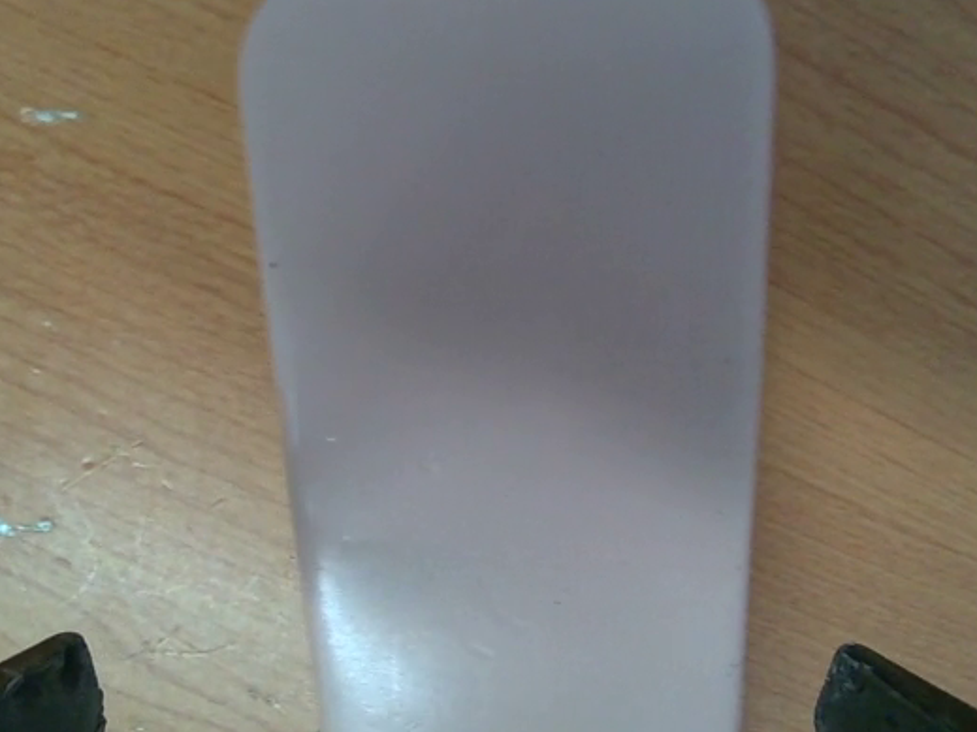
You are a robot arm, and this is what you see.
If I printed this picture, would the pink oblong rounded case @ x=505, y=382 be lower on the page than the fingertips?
No.
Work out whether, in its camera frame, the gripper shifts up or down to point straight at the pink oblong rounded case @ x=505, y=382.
Up, toward the pink oblong rounded case.
